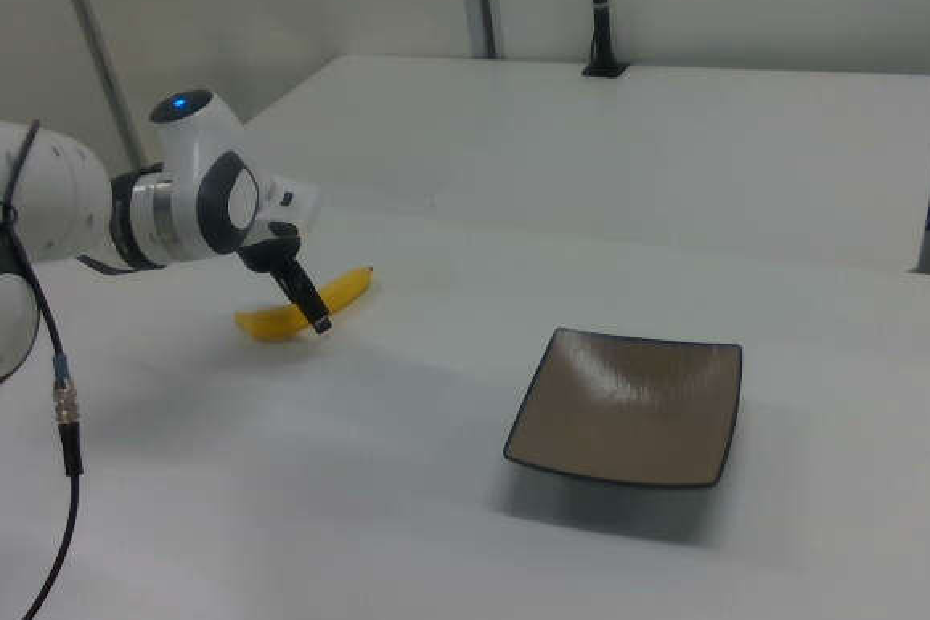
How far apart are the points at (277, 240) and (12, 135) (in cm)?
44.3
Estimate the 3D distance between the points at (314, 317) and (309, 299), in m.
0.027
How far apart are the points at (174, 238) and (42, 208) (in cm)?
26.1
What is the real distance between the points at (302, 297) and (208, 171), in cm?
22.7
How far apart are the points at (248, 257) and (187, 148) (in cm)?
19.0
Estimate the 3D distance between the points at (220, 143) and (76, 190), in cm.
28.1
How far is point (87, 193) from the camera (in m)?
0.765
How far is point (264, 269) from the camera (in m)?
1.157
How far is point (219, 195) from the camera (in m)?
0.980
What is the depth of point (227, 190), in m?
0.987
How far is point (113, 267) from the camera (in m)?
1.021
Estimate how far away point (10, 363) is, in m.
0.631
